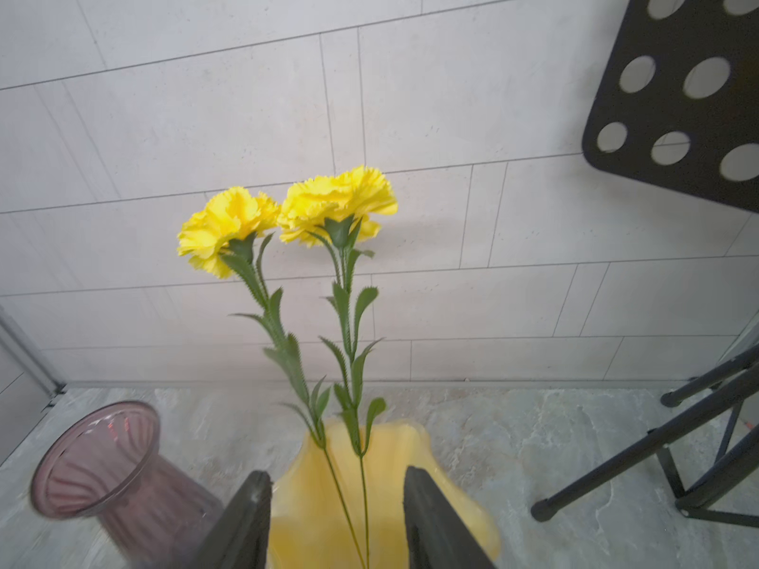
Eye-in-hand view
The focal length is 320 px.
Image-space vertical direction of the bloom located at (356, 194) relative to the pale yellow vase located at (309, 528): up or down?
Up

Is the purple vase located at (104, 475) within 74 centimeters of the gripper fingertips along a straight line?
Yes

From the viewpoint of the camera, is the purple vase located at (104, 475) to the right or left of the bloom?
Left

Which is it in the photo: is the purple vase located at (104, 475) to the left or to the right of the pale yellow vase located at (309, 528)?
Left

Destination is the purple vase located at (104, 475). Moving the bloom there: closer to the camera or farther from the camera?
Farther

